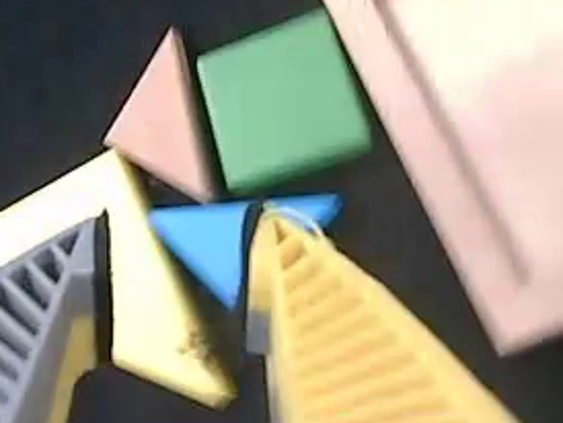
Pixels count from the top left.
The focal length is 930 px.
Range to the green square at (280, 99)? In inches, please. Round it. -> 9 in
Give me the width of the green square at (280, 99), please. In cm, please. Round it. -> 4 cm
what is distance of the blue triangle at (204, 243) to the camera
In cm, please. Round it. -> 23 cm
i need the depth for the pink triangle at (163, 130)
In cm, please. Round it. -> 24 cm
